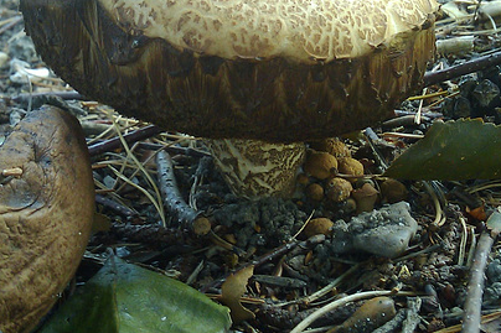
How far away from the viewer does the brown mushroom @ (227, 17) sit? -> approximately 292mm
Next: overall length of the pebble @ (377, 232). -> approximately 29mm
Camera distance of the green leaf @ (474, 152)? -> approximately 343mm
